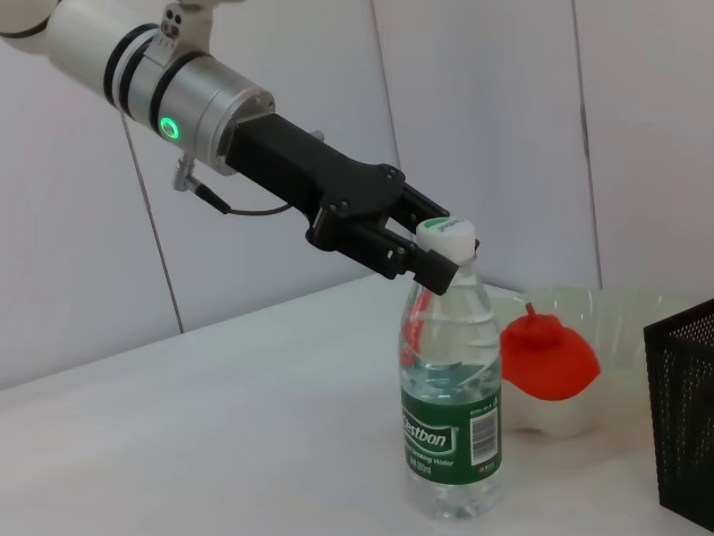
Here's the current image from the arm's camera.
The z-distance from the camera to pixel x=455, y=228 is 38.1 centimetres.
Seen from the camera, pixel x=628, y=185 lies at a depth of 62.7 centimetres.
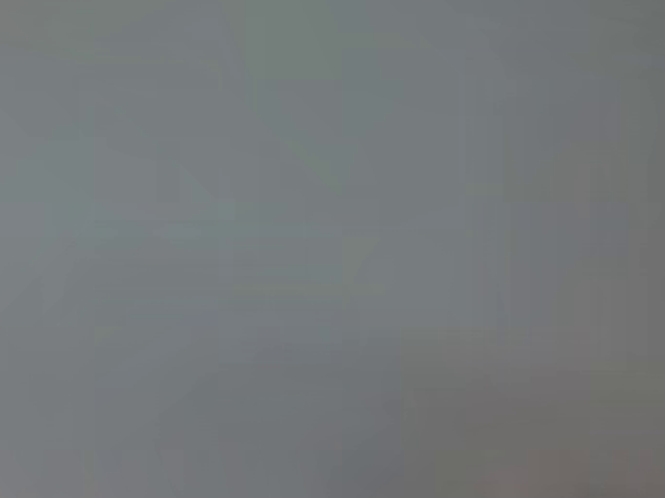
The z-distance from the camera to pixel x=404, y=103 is 20.3 centimetres.
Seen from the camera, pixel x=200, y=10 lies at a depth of 19.8 centimetres.
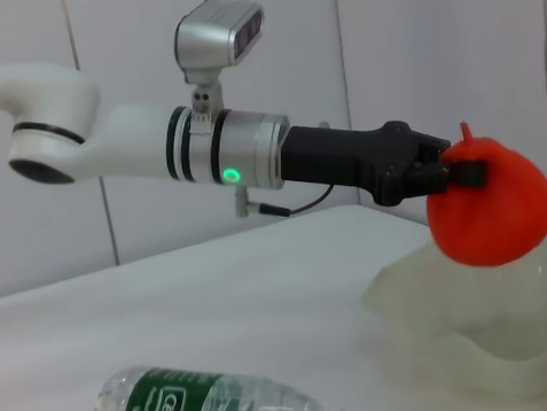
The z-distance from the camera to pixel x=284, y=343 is 60.4 centimetres.
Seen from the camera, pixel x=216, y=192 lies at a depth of 95.4 centimetres.
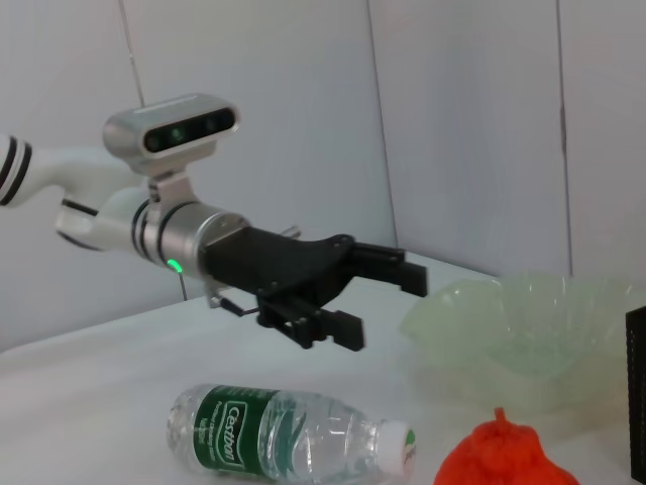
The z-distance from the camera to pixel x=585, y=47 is 59.0 centimetres.
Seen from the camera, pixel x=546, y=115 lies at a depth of 65.8 centimetres.
